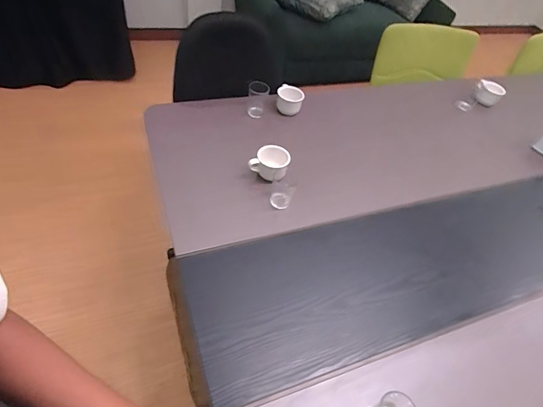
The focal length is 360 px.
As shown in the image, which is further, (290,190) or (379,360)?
(290,190)

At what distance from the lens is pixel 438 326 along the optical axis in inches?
32.39

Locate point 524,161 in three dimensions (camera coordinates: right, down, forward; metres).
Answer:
(0.925, -0.154, 1.313)

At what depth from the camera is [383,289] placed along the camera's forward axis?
33.71 inches

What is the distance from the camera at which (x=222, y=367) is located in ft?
2.286

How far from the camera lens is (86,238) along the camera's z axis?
169.3 cm

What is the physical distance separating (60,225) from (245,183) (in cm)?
114.3

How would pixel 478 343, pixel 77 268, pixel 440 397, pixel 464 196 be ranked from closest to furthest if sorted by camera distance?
pixel 440 397 < pixel 478 343 < pixel 464 196 < pixel 77 268

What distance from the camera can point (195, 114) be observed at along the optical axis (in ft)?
3.884

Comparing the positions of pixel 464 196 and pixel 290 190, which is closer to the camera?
pixel 290 190

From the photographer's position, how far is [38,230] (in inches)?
65.36

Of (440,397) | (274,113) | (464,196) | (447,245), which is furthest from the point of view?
(274,113)

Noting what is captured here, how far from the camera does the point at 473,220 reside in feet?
3.365

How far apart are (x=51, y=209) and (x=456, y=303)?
174.2 centimetres

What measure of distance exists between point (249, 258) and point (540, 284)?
0.762 metres

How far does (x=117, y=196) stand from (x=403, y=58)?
1557 millimetres

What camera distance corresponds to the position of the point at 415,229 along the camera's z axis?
0.986 metres

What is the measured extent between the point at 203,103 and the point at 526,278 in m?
1.090

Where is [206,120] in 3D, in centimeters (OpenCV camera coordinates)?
(-21.4, -27.4, 118.9)

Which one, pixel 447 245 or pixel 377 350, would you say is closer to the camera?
pixel 377 350

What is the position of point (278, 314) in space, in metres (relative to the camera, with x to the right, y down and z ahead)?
(0.015, 0.243, 0.784)

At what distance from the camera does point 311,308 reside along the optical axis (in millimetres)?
799

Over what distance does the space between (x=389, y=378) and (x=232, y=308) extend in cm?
35.4
